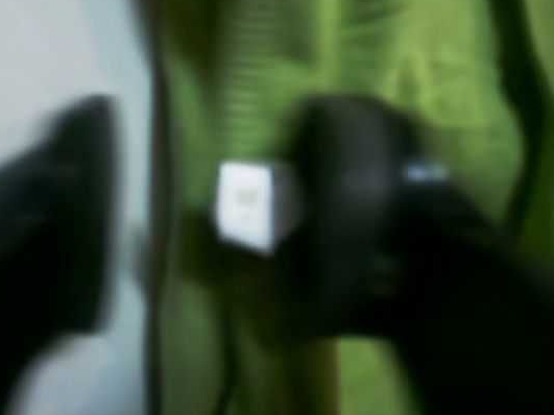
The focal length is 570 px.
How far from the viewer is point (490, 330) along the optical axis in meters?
0.076

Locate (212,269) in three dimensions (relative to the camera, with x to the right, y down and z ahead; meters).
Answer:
(-0.013, 0.012, 0.109)

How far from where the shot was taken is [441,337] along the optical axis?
0.084 m

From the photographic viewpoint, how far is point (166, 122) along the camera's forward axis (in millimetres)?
108

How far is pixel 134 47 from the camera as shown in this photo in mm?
103

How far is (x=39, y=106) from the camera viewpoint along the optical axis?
97mm

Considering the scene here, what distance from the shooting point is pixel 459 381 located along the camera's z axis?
8.2 cm

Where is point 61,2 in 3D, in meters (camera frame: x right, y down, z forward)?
(-0.039, -0.037, 0.096)

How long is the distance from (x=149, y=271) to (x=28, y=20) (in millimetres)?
53

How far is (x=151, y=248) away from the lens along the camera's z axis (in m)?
0.114

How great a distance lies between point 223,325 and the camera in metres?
0.111

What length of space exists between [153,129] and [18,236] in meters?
0.039

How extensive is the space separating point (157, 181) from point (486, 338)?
0.064 meters

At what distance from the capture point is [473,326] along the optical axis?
0.258 ft

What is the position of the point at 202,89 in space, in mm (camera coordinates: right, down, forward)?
(-14, -22, 102)
